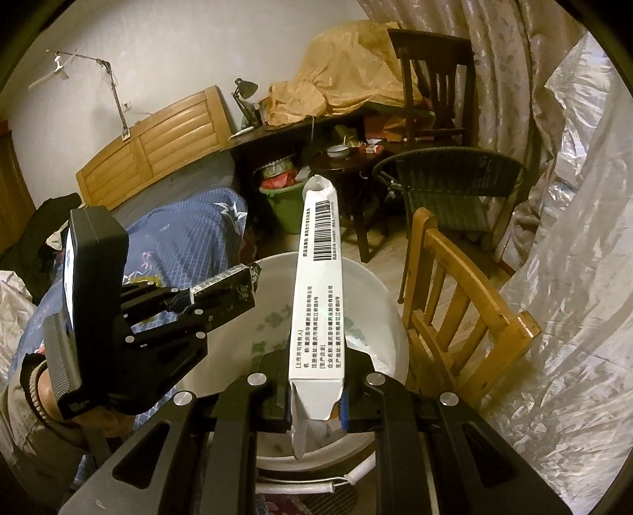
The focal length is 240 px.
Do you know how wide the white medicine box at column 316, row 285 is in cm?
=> 2.0 centimetres wide.
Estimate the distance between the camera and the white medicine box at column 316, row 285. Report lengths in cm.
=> The depth is 10.6 centimetres.
